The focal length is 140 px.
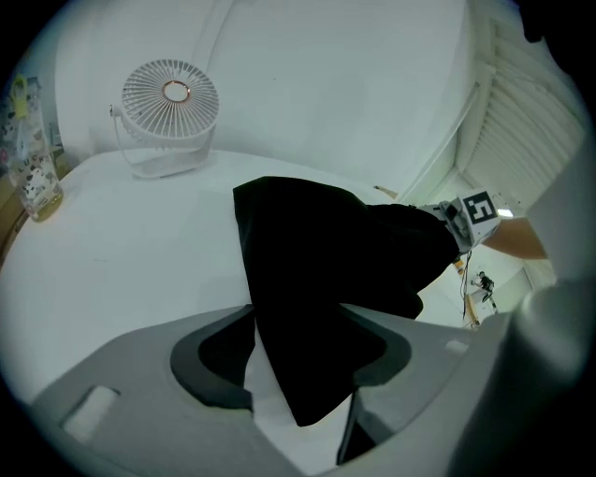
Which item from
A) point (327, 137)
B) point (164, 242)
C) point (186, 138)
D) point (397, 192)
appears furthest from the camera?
point (397, 192)

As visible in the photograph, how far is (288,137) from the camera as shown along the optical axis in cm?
40.7

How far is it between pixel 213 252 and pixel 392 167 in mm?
1190

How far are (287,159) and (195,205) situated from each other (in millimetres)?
409

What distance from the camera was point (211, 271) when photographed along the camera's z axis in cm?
11.6

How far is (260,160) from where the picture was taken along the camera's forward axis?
0.33m

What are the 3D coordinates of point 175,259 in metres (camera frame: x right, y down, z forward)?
(-0.114, 0.020, 0.106)

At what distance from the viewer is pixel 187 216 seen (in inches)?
5.52

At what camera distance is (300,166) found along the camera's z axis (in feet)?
1.34

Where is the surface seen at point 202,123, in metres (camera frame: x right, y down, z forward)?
(-0.139, -0.168, 0.147)

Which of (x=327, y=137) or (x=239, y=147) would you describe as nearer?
(x=239, y=147)

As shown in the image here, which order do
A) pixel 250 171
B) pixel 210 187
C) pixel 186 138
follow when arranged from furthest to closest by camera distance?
pixel 250 171 > pixel 210 187 > pixel 186 138

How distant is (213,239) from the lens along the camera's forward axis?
137 mm

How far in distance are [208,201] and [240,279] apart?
120 millimetres

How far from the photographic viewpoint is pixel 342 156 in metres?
0.58

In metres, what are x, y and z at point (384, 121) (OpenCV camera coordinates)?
(0.415, -0.560, 0.496)

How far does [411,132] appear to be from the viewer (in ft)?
2.08

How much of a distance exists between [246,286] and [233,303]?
0.02m

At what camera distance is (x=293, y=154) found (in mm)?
465

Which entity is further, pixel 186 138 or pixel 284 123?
pixel 284 123

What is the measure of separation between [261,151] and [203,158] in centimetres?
22.0

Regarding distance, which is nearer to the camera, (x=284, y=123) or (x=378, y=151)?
(x=284, y=123)

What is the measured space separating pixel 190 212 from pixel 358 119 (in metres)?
0.66
